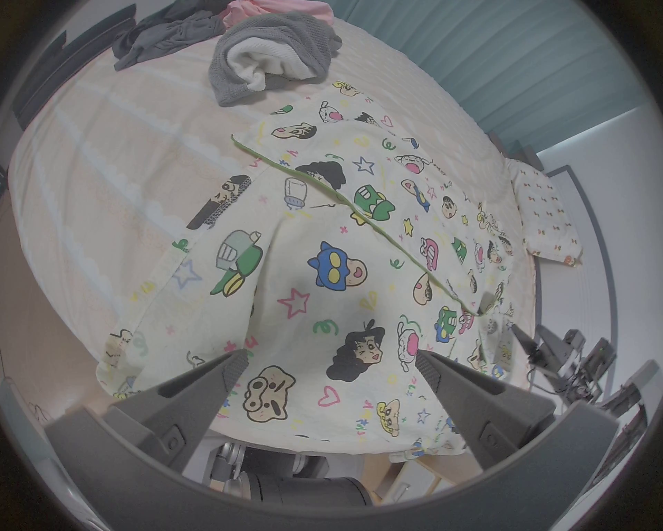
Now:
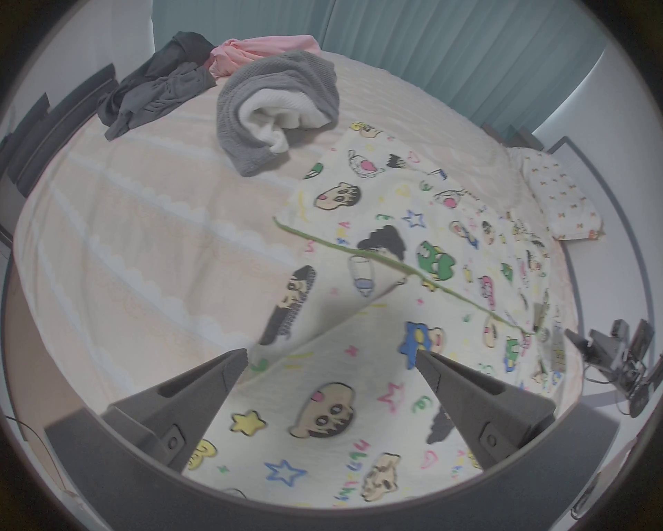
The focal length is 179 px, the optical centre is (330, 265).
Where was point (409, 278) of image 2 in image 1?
[338, 206]
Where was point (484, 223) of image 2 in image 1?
[446, 198]
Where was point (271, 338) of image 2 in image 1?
[197, 224]
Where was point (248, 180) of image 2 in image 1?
[223, 109]
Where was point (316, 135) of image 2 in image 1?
[298, 85]
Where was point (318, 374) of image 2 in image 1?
[225, 256]
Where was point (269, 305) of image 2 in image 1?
[205, 199]
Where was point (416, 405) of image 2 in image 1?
[319, 326]
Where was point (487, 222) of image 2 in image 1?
[450, 198]
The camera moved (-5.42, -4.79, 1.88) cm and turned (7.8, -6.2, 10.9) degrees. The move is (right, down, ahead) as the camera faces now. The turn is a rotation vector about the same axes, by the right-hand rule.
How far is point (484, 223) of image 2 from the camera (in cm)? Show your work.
Same point in image 1: (446, 198)
Lens distortion: too large to triangulate
Depth by eye ≈ 24.0 cm
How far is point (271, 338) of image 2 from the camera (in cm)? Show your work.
Same point in image 1: (197, 224)
Lens distortion: too large to triangulate
Depth by eye ≈ 11.8 cm
